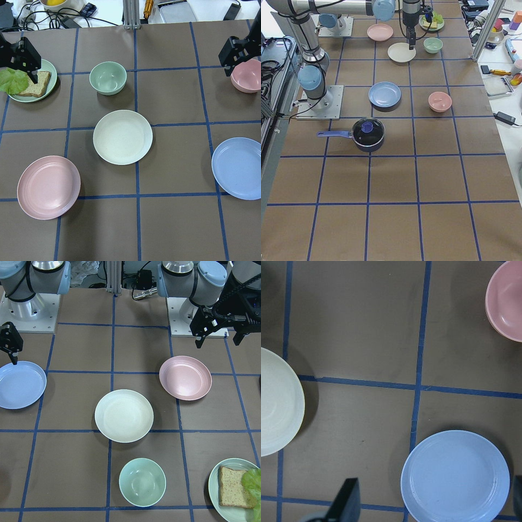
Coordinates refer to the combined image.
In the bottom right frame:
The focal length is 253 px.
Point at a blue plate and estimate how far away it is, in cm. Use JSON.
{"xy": [455, 477], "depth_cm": 48.2}
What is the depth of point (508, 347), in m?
0.462
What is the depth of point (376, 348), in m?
0.462
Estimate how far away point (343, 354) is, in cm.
46.3
